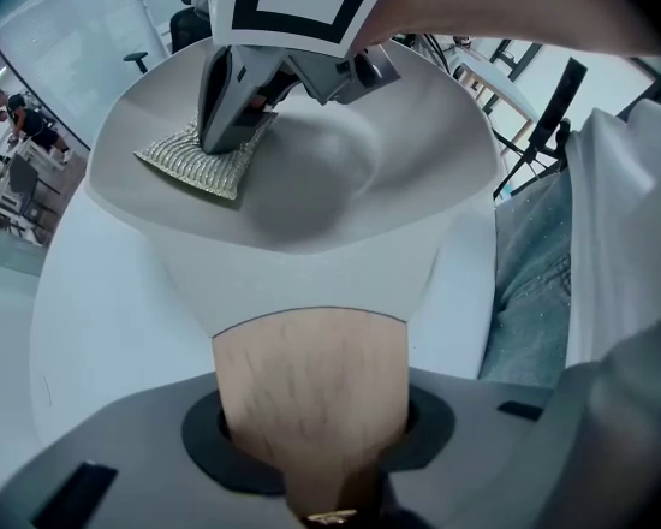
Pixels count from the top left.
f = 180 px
Tell me how far into the scene the spot at pixel (308, 342) sits, measured from the camera. A rough figure will do.

approximately 53 millimeters

please estimate depth for the wooden handle @ (310, 372)
A rough figure will do.

approximately 51 millimeters

Next, the distance between the spot at pixel (474, 320) and the wooden handle @ (310, 372). A rough figure will do.

approximately 201 millimeters

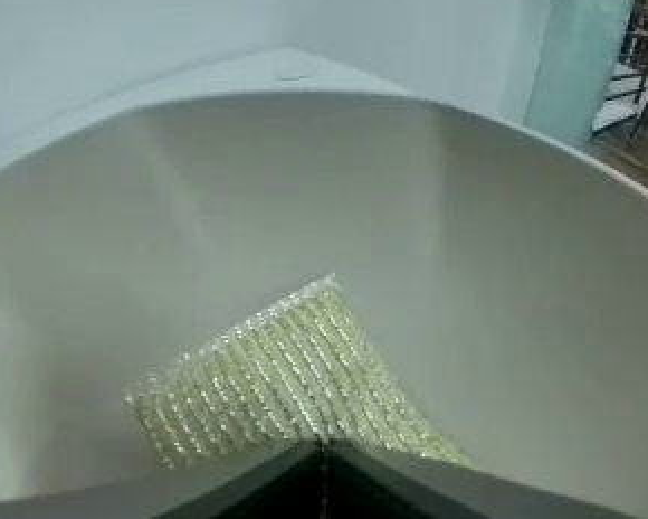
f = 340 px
Tell me how far into the scene the spot at pixel (45, 200) sits, measured from the camera. A rough figure will do.

approximately 122 millimeters

please estimate depth for the spot at pixel (526, 106)
A rough figure will do.

approximately 965 millimeters

Next, the distance between the spot at pixel (597, 61) and the spot at pixel (237, 128). A rough figure will do.

approximately 1700 millimeters

